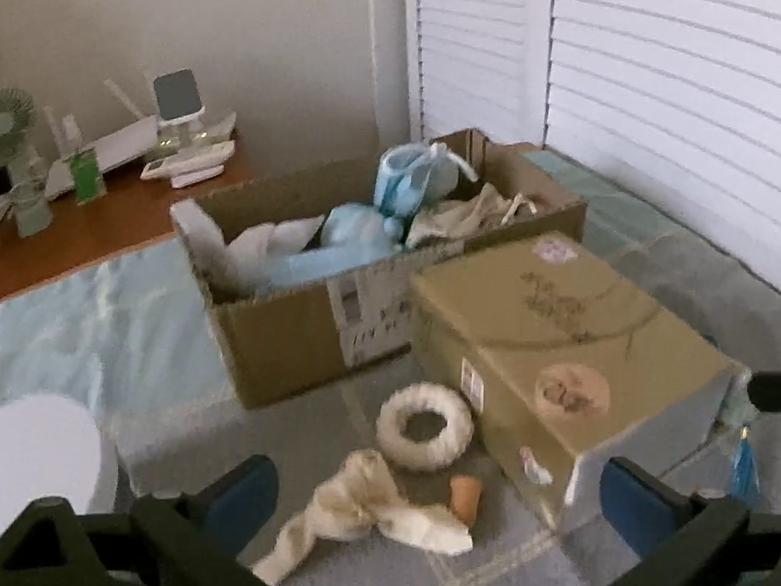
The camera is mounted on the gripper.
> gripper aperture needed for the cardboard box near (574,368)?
approx. 10.1 centimetres
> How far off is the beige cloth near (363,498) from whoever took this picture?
approx. 21.1 centimetres
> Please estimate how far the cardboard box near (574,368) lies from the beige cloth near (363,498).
approx. 9.9 centimetres
